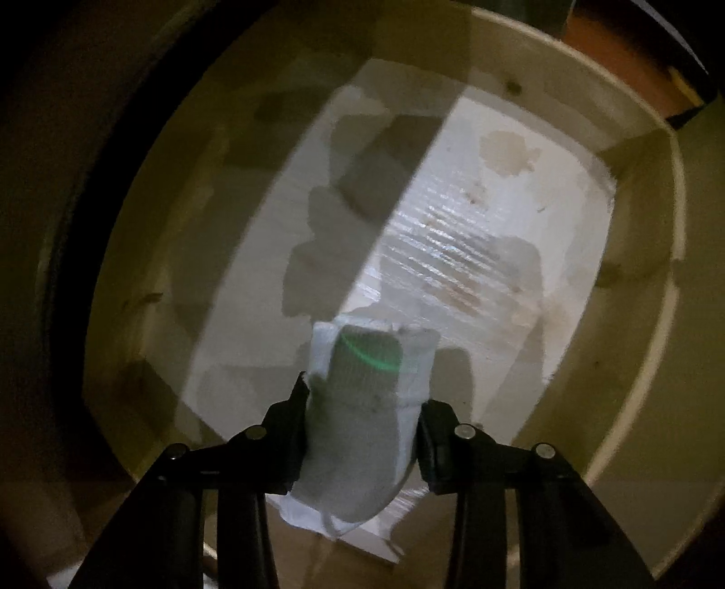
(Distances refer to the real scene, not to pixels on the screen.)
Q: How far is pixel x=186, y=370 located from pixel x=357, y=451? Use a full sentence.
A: The actual distance between pixel x=186, y=370 and pixel x=357, y=451 is close to 4.8 inches.
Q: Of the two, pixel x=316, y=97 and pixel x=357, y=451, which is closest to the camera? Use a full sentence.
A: In the depth comparison of pixel x=316, y=97 and pixel x=357, y=451, the closer one is pixel x=357, y=451.
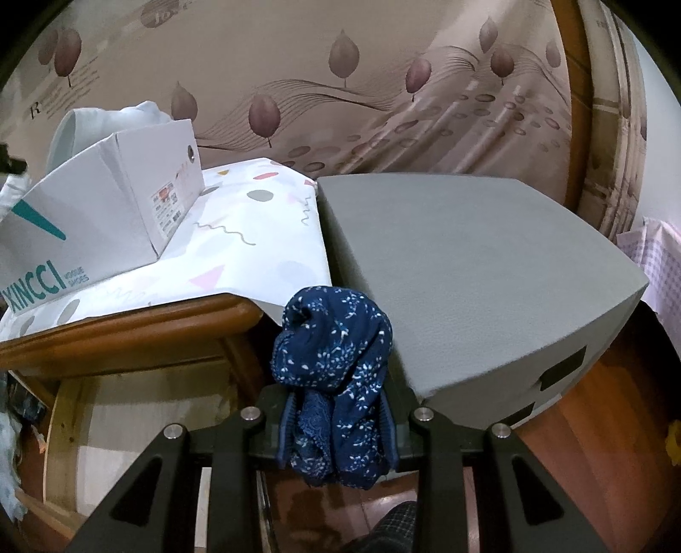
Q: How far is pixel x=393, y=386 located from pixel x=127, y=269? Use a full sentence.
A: The actual distance between pixel x=393, y=386 and pixel x=127, y=269 is close to 8.6 inches.
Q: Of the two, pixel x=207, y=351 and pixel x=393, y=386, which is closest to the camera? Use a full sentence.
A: In the depth comparison of pixel x=207, y=351 and pixel x=393, y=386, the closer one is pixel x=393, y=386.
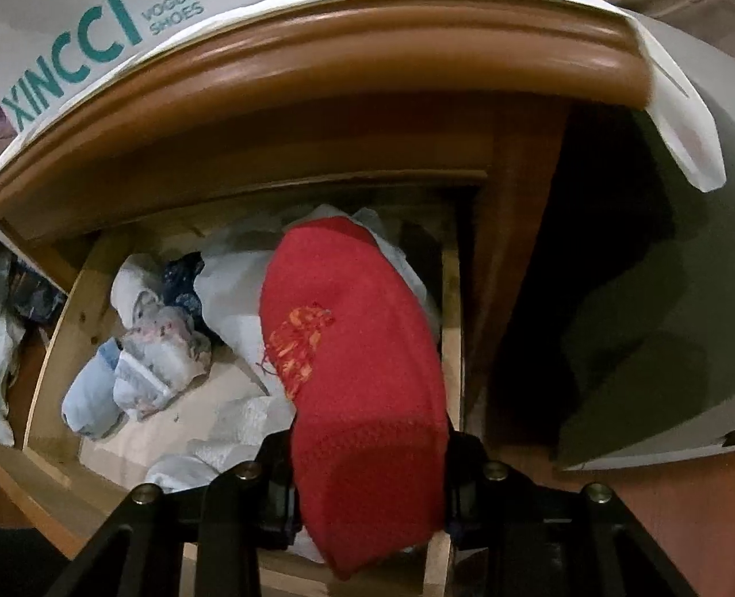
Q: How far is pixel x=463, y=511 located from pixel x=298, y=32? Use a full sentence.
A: The actual distance between pixel x=463, y=511 and pixel x=298, y=32 is close to 5.0 inches.
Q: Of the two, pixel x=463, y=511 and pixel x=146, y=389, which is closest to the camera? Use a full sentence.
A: In the depth comparison of pixel x=463, y=511 and pixel x=146, y=389, the closer one is pixel x=463, y=511.
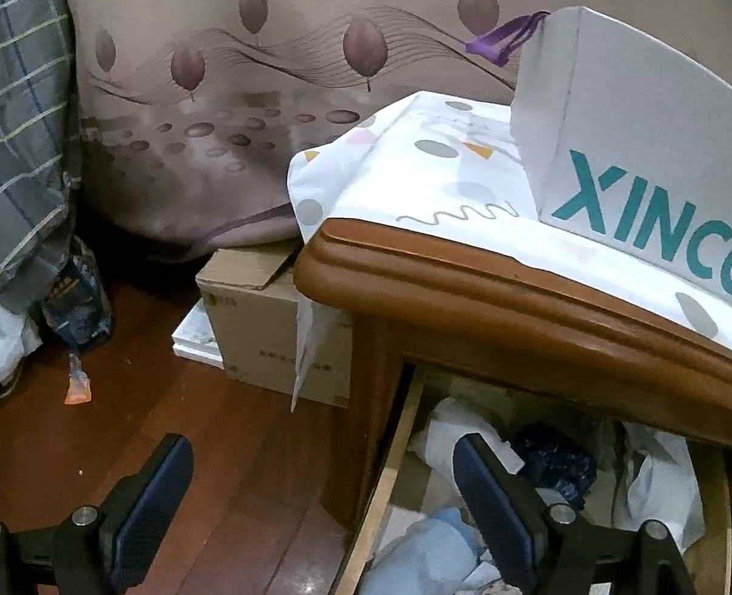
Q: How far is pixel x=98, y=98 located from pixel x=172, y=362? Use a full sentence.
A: The actual distance between pixel x=98, y=98 and pixel x=172, y=362 is close to 22.0 inches.
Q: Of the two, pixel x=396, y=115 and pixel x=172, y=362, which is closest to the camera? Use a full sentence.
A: In the depth comparison of pixel x=396, y=115 and pixel x=172, y=362, the closer one is pixel x=396, y=115.
